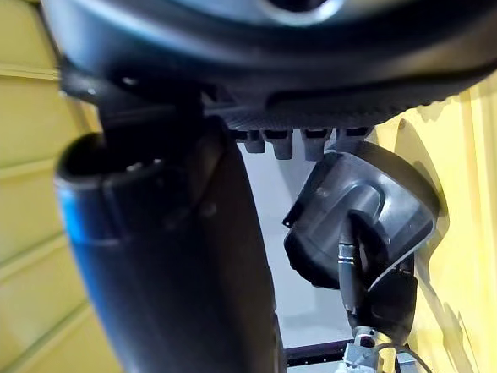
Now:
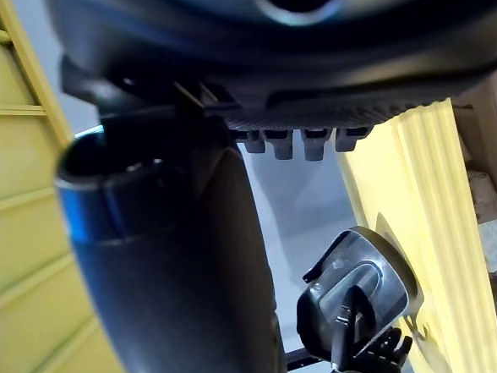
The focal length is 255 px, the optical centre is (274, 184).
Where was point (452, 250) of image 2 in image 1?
out of view
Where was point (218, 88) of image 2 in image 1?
on the gripper
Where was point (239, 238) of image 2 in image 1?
on the gripper
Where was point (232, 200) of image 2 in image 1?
on the gripper
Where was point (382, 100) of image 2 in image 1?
on the gripper
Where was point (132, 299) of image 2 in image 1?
on the gripper
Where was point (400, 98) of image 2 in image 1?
on the gripper
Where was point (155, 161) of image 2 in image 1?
on the gripper
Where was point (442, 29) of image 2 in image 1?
on the gripper
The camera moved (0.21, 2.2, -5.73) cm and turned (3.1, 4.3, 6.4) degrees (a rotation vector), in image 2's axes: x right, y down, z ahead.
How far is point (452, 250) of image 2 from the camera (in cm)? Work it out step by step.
Same point in image 1: out of view, so can't triangulate
Depth ≈ 22.8 cm
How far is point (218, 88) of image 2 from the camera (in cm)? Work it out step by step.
Same point in image 1: it moves with the camera, so can't triangulate
Depth ≈ 6.0 cm
